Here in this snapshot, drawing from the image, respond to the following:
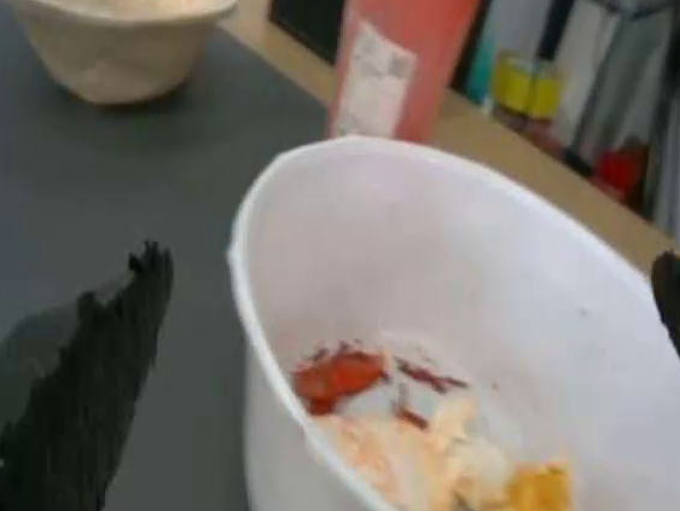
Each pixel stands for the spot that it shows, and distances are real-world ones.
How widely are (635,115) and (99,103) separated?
8.249 ft

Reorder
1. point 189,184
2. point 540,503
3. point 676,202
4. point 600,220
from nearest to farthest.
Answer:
point 540,503, point 189,184, point 600,220, point 676,202

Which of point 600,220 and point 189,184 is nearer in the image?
point 189,184

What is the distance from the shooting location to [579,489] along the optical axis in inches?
12.16

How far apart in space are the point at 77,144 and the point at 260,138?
0.155m

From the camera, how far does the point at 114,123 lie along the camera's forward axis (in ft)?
1.623

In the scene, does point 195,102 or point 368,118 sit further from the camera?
point 195,102

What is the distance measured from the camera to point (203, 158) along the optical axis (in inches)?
19.57

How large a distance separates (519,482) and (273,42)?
52.2cm

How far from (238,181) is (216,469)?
21.9 cm

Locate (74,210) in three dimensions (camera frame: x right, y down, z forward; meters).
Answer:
(-0.184, -0.023, 0.415)

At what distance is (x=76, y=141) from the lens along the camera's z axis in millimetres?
464

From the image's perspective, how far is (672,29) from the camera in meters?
2.217

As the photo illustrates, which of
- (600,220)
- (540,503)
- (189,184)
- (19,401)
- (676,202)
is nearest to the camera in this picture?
(19,401)

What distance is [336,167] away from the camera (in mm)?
327

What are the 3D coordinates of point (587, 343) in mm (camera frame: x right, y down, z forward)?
(139, 37, 323)

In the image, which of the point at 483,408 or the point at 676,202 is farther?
the point at 676,202

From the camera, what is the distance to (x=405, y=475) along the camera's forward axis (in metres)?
0.273

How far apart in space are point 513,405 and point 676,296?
246 millimetres

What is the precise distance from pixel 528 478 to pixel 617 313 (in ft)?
0.277

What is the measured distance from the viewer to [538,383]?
1.122 feet

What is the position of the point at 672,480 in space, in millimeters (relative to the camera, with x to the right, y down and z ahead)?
(155, 79, 266)

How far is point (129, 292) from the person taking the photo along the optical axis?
4.31 inches
